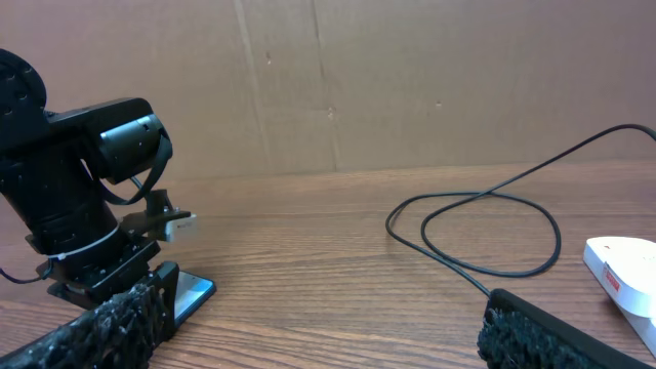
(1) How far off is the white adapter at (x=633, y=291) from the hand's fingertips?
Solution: 28.1 centimeters
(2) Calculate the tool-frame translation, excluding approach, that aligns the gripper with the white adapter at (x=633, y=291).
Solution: right 23.0 centimeters, down 10.5 centimeters
